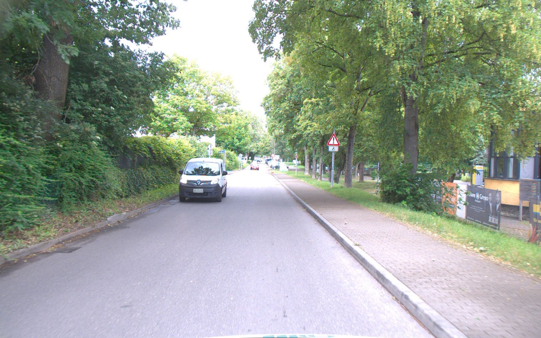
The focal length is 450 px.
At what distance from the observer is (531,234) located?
18715mm

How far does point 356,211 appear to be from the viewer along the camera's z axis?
557 inches

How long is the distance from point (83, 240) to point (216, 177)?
10229 mm

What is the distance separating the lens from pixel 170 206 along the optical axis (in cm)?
1682

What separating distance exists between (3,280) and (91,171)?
5.74m

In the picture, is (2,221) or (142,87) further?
(142,87)

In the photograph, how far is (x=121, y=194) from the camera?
50.4ft

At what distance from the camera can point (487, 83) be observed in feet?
46.3

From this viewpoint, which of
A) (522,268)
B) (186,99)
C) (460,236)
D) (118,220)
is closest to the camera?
(522,268)

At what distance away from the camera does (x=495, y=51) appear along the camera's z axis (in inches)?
542

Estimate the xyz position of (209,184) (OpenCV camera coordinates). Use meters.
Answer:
(-2.74, 0.71, 19.00)

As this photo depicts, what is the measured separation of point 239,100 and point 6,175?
165 ft

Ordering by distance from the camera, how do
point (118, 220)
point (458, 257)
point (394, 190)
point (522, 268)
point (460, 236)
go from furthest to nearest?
point (394, 190), point (118, 220), point (460, 236), point (458, 257), point (522, 268)

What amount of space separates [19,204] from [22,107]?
179cm

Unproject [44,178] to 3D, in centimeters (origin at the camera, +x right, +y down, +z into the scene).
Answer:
(-453, 23, 895)

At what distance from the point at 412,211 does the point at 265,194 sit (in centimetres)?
1078

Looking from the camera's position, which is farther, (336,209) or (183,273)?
(336,209)

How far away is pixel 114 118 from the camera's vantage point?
41.3 feet

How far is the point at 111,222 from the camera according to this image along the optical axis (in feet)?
38.1

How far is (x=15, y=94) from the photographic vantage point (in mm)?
8420

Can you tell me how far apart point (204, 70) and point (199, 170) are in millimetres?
35039

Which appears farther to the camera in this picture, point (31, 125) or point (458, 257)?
point (31, 125)

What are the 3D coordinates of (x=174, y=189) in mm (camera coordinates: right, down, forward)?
(-4884, 1065, 22054)
